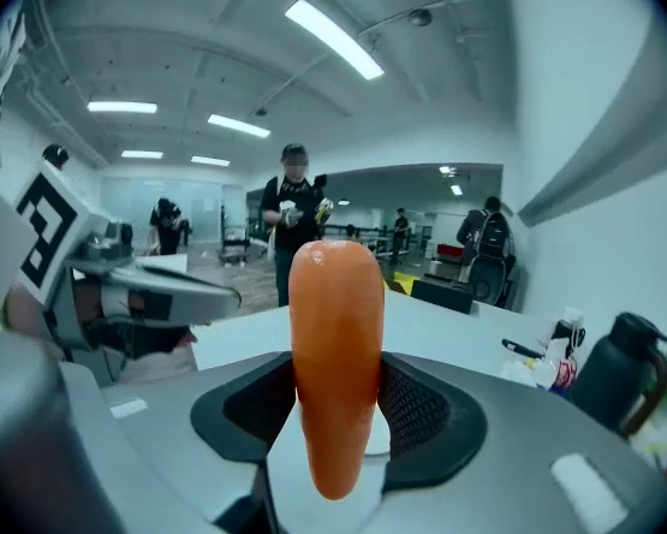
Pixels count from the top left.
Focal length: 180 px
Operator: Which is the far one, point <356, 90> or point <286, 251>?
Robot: Point <356, 90>.
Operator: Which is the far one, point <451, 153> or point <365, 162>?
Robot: Point <365, 162>.
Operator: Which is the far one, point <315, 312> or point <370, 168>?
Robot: Point <370, 168>.
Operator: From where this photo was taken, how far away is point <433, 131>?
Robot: 2.03 meters.
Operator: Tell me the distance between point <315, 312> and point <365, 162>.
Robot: 3.33 meters.
